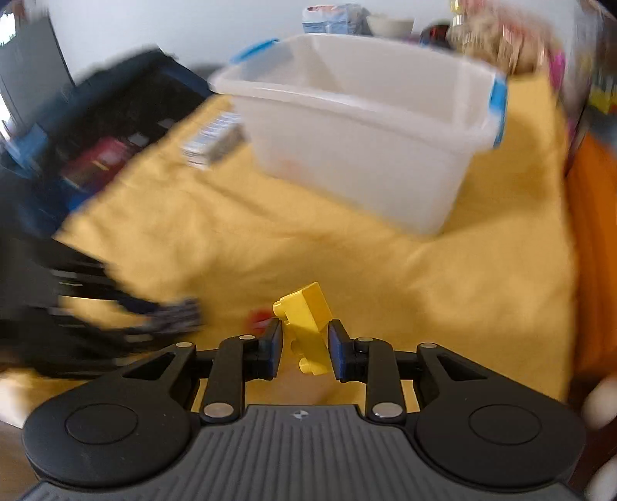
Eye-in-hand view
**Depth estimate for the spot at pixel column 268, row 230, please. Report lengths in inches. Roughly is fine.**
11 inches

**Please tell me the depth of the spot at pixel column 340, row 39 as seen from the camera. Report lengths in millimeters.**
282 millimeters

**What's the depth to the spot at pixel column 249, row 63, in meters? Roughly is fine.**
0.27 meters

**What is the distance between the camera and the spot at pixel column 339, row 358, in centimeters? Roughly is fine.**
10 centimeters

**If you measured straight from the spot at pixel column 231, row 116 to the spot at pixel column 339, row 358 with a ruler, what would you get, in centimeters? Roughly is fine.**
41 centimeters

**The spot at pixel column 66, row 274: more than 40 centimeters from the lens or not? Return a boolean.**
false

